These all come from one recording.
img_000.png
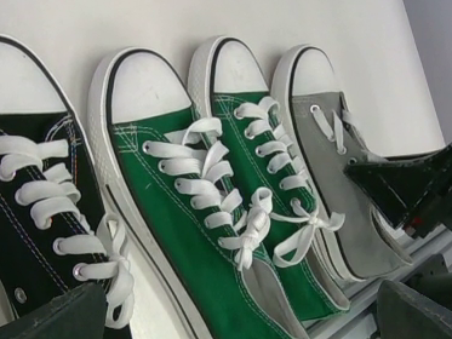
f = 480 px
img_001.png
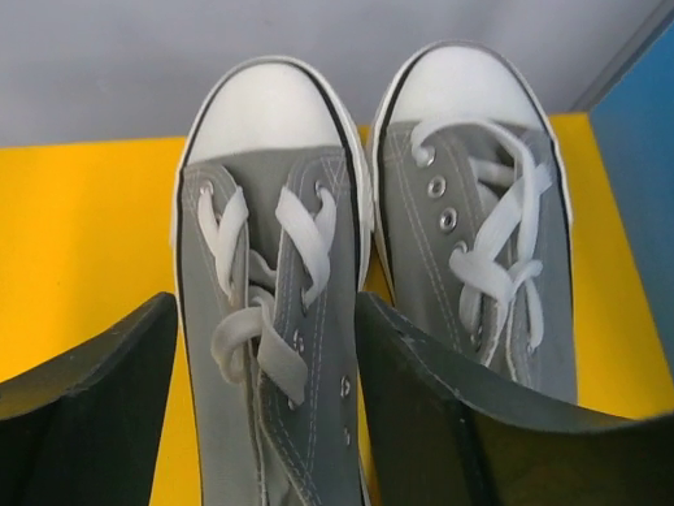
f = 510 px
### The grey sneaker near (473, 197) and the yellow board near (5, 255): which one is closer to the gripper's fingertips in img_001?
grey sneaker

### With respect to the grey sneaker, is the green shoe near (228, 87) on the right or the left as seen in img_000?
left

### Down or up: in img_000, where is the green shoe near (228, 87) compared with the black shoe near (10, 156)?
up

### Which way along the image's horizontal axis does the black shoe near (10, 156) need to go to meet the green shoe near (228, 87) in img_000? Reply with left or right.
right

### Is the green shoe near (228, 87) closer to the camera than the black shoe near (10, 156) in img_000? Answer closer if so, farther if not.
farther

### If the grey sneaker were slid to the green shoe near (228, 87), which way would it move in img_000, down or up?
up

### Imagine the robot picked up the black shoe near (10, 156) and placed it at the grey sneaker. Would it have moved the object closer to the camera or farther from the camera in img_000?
farther

